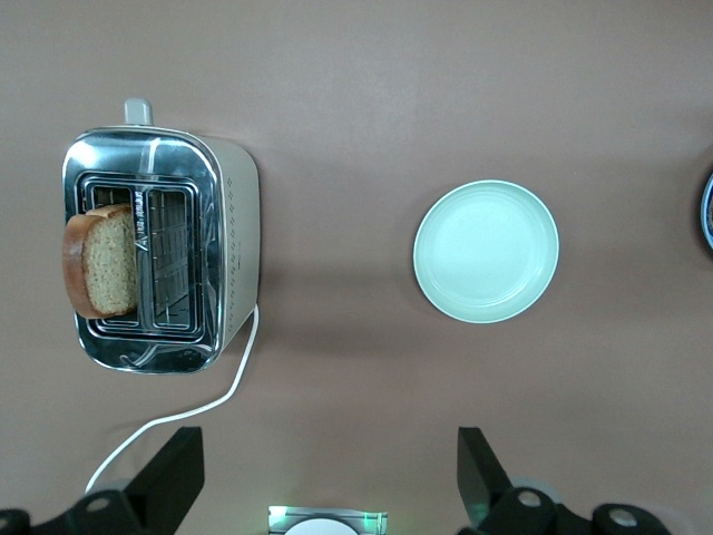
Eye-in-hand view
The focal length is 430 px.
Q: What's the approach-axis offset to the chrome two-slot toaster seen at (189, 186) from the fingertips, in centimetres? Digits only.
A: 25.4
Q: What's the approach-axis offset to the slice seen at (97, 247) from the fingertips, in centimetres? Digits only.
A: 23.3
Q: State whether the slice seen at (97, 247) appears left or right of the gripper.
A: left
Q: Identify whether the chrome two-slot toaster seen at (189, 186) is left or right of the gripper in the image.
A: left
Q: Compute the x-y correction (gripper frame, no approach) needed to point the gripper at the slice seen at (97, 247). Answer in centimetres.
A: left 23.0 / up 6.4
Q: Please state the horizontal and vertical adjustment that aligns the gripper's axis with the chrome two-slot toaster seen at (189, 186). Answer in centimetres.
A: left 15.1 / up 12.1
